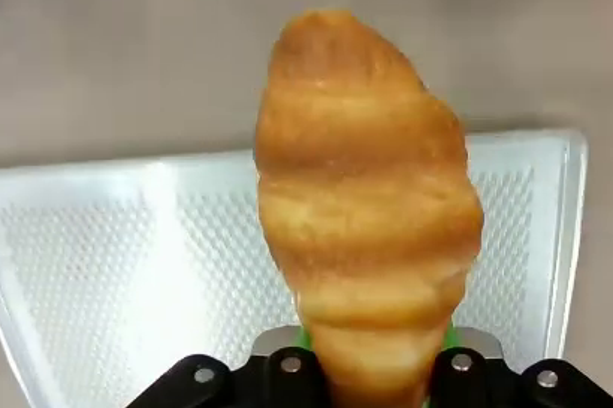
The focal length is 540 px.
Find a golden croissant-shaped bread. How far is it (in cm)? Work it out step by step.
Pixel: (370, 209)
Endpoints: (276, 263), (482, 215)
Size in the image = √((482 - 276)² + (263 - 215)²) = 212 px
Real size ≈ 4.3 cm
Depth = focal length · real size / size in the image = 540 · 4.3 / 212 = 11.0 cm
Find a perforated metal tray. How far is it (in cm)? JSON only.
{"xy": [121, 269], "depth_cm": 31.4}
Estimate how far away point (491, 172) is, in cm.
31.9
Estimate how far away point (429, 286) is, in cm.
10.2
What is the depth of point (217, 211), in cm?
30.9
